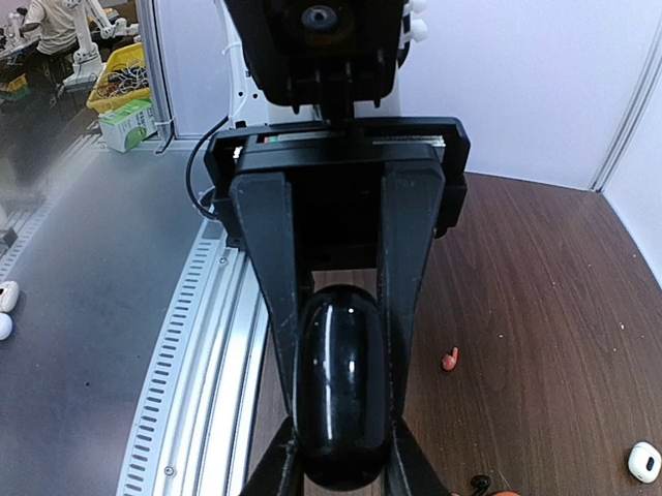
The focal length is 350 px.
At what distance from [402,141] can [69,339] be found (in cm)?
45.5

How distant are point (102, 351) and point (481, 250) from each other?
54.0 cm

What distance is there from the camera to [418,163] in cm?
11.2

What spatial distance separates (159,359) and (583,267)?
2.115 ft

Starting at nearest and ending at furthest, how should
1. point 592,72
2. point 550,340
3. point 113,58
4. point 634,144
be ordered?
point 550,340
point 592,72
point 634,144
point 113,58

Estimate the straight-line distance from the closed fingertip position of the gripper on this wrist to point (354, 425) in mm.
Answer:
32

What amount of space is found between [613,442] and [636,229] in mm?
516

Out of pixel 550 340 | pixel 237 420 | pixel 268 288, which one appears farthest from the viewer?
pixel 550 340

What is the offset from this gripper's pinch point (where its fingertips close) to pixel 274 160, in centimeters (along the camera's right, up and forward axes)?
(-2.3, 8.4, 2.5)

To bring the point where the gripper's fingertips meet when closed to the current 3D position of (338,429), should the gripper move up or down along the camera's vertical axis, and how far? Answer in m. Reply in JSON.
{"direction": "up", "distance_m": 0.017}

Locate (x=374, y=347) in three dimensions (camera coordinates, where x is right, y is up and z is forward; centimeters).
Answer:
(0.9, -2.3, 7.7)

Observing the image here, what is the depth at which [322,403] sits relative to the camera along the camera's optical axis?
0.068 meters

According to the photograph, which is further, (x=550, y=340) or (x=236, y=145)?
(x=550, y=340)

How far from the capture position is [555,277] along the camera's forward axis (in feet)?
1.561

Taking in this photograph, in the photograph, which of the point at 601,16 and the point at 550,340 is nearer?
the point at 550,340

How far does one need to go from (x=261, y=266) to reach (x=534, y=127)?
737 millimetres

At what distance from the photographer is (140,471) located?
0.260 m

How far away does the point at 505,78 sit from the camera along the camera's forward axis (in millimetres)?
564

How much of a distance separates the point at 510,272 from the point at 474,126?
1.081 feet

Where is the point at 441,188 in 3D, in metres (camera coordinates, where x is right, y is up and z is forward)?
(0.034, 0.019, 0.109)

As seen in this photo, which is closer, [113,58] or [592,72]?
[592,72]

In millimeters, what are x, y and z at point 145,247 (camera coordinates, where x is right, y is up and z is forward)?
(-279, -2, 463)

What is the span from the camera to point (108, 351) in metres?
0.345

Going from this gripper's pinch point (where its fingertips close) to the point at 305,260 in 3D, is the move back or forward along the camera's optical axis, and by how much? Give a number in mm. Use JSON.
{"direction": "forward", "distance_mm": 48}

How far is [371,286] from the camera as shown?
1.459 ft

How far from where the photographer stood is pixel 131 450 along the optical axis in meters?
0.274

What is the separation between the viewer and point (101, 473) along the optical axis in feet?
0.815
